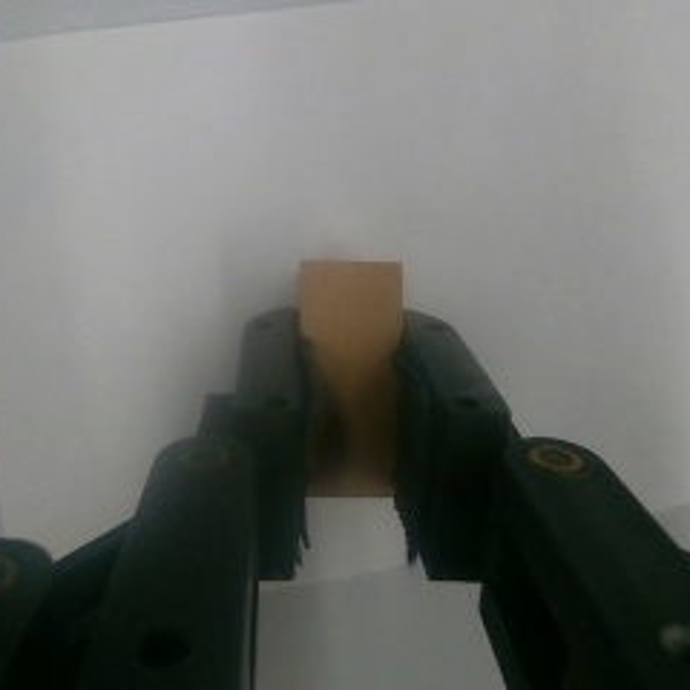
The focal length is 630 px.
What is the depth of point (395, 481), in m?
0.092
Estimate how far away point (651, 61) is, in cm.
11.5
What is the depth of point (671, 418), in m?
0.119
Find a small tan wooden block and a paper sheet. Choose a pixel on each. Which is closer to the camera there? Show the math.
Small tan wooden block: at (349, 300), depth: about 9.0 cm
Paper sheet: at (490, 142), depth: about 11.4 cm
Comparison: 9.0 < 11.4
Answer: small tan wooden block
